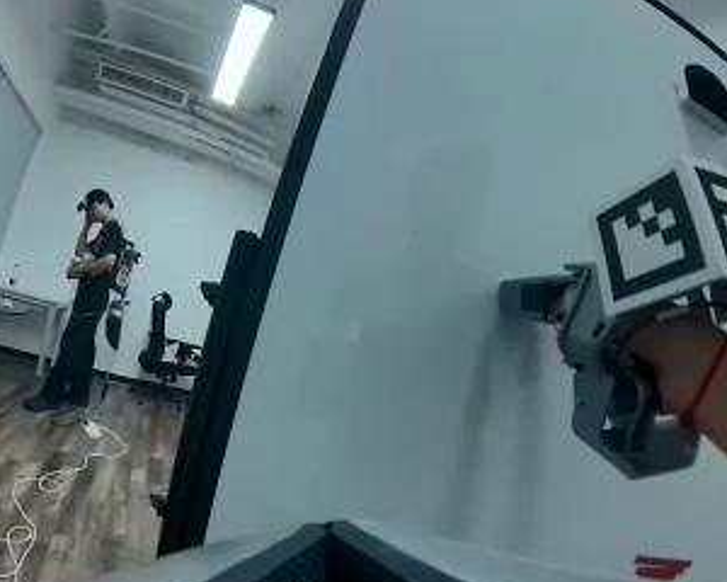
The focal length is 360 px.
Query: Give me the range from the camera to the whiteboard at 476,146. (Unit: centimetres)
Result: approx. 34.7 cm
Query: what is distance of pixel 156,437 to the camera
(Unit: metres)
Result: approx. 2.360 m
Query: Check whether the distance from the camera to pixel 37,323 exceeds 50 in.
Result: yes
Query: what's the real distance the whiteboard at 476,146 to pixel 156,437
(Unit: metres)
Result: approx. 2.901 m
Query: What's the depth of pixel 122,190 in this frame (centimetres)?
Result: approx. 338.7 cm
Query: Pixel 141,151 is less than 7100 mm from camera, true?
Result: yes
